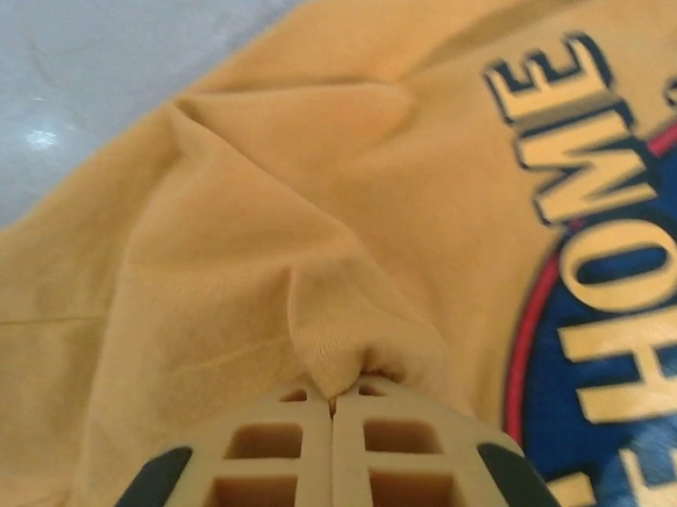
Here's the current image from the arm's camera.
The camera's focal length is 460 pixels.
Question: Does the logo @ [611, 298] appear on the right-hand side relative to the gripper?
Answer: Yes.

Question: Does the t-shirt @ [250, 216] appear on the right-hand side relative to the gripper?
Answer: No.

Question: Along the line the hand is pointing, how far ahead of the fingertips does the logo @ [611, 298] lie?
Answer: Something like 0.9 cm.

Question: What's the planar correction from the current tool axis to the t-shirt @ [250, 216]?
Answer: Move 1.8 cm left and 2.9 cm up.

